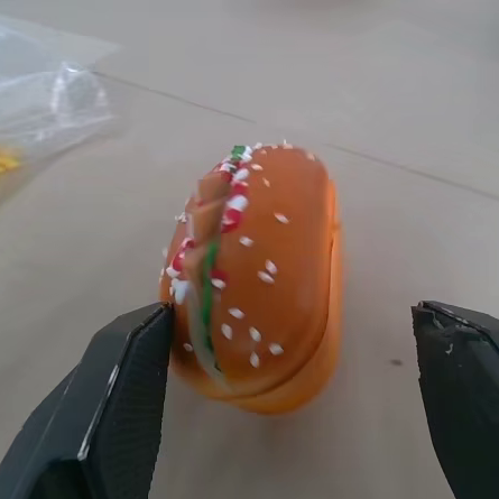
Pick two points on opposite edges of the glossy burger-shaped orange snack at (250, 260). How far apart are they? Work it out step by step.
Real size ≈ 6.5 cm
Edges: (250, 146), (250, 410)
Size in pixels = 410 − 146 = 264 px
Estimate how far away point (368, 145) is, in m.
0.197
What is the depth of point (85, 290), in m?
0.137
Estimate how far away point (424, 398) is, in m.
0.091
